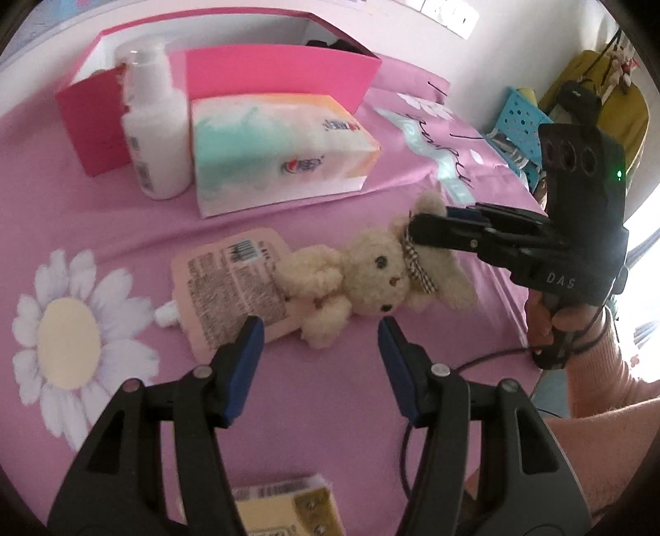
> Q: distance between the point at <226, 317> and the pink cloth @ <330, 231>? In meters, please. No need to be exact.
0.09
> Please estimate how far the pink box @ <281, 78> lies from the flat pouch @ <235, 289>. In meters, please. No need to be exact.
0.17
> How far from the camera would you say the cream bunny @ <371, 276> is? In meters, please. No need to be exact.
0.13
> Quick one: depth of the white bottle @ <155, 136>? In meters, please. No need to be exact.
0.11
